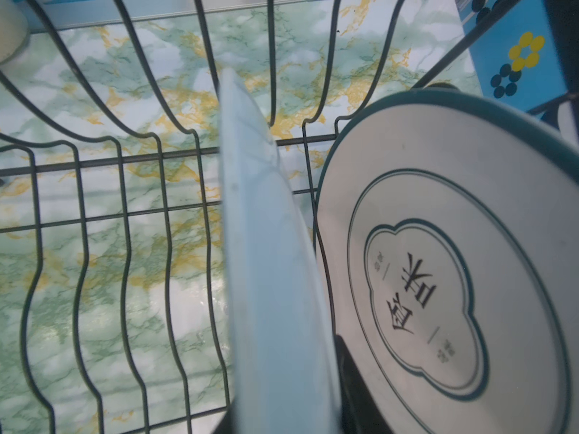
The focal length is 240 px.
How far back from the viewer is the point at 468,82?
0.238 m

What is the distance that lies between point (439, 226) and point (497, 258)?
0.020m

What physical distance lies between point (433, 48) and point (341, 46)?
0.096 metres

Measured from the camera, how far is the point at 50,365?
17.4cm

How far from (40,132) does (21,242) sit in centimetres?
7.6

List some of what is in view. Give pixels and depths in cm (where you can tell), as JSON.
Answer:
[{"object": "emblem plate", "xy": [460, 281], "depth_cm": 8.6}, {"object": "pale plate", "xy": [263, 263]}]

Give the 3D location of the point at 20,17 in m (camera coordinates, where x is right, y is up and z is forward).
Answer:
(-0.197, 0.136, 0.181)

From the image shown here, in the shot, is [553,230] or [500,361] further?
[500,361]

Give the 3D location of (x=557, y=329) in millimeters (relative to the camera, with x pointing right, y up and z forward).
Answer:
(72, -28, 64)

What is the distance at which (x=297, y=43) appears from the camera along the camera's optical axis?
0.215 metres

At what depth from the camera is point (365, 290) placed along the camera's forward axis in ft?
0.468

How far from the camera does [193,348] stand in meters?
0.185

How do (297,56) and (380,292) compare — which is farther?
(297,56)

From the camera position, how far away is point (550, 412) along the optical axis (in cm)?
6.9

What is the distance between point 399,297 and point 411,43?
0.236 metres

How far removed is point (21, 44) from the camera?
0.613 ft

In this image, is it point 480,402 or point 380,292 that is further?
point 380,292

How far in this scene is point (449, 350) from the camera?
9.7 cm
